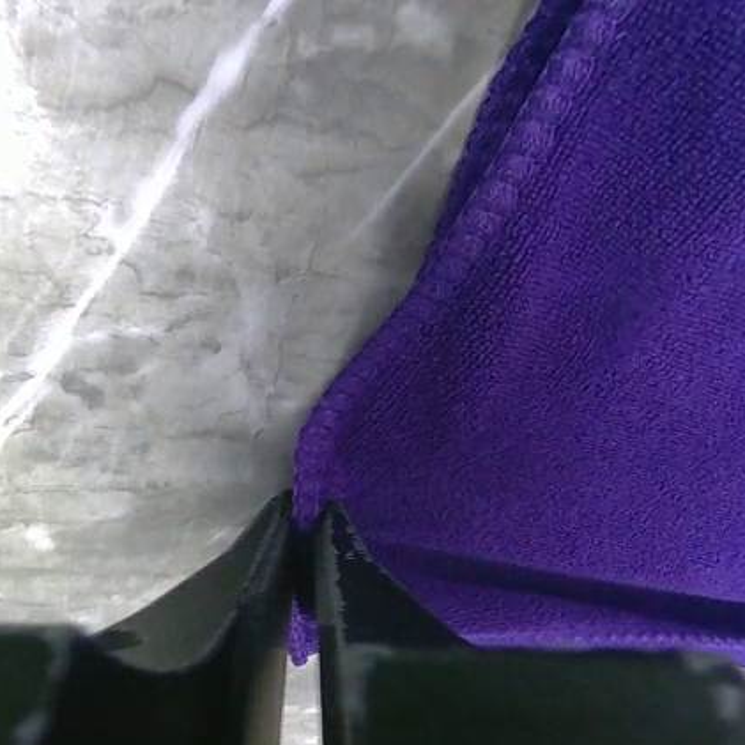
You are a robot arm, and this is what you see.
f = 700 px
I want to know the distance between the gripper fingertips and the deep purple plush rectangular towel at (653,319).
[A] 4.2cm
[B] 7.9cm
B
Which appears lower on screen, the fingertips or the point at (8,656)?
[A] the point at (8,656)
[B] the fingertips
A
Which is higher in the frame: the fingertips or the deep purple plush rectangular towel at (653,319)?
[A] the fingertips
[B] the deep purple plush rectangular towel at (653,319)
B
